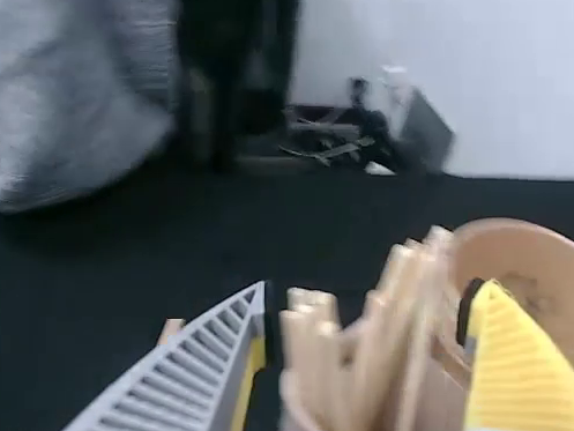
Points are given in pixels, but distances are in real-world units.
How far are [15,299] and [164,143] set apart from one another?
8.53 inches

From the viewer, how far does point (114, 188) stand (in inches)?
20.20

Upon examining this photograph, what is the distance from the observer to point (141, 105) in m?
0.501

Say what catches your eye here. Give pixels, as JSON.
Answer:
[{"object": "chopsticks", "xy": [390, 333]}, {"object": "cups", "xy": [546, 288]}]

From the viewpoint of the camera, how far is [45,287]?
411mm

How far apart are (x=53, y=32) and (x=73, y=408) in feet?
0.878

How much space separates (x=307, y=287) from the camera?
0.449 metres

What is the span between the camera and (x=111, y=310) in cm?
40.2

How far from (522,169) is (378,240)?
781 mm

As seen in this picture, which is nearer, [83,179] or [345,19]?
[83,179]

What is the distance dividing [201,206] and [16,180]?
155 millimetres

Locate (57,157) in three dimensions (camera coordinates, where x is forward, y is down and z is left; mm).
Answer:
(438, -47, 187)

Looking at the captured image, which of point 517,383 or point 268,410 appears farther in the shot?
point 268,410

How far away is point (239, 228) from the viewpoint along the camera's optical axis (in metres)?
0.493

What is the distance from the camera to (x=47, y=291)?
40.8cm

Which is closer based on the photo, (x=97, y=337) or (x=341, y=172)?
(x=97, y=337)

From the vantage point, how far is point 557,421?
0.274 feet

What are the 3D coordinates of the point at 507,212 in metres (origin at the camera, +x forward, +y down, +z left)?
(0.571, -0.004, -0.246)
